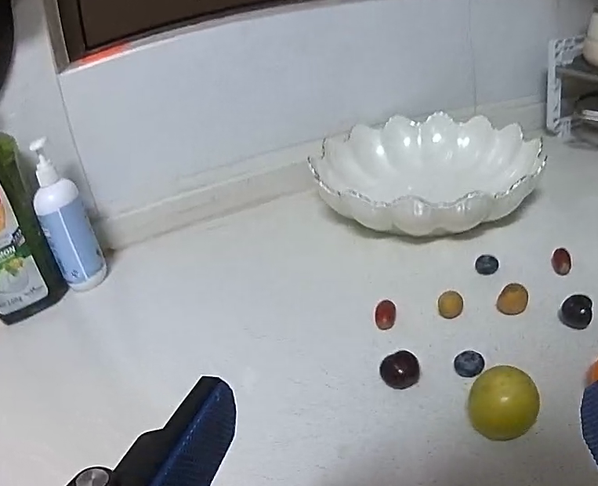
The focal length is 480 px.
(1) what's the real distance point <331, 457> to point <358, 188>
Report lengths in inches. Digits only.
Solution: 15.6
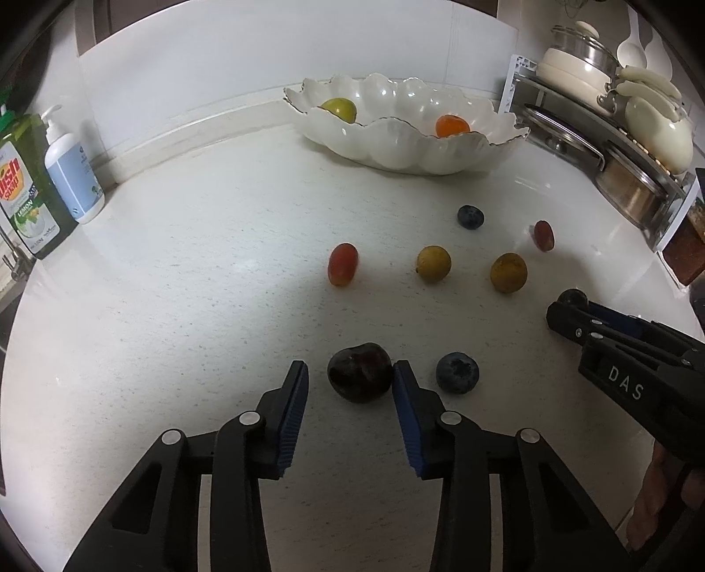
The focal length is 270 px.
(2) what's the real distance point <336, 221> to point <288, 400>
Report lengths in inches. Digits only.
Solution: 5.8
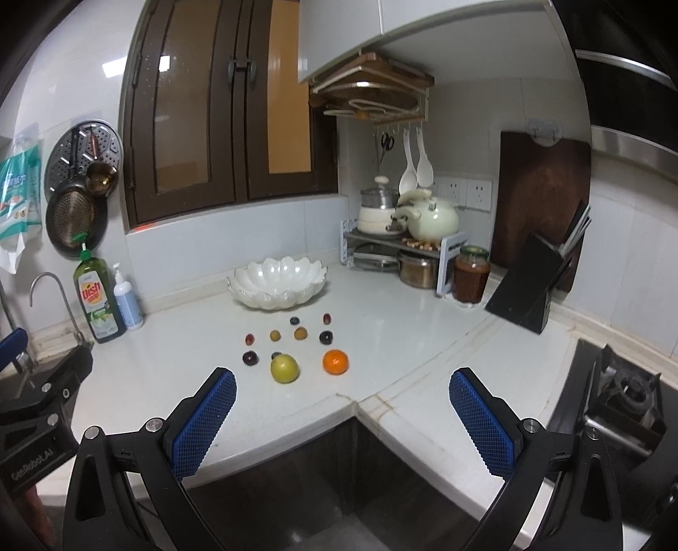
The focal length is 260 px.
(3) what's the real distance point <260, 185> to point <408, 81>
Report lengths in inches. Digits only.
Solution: 22.5
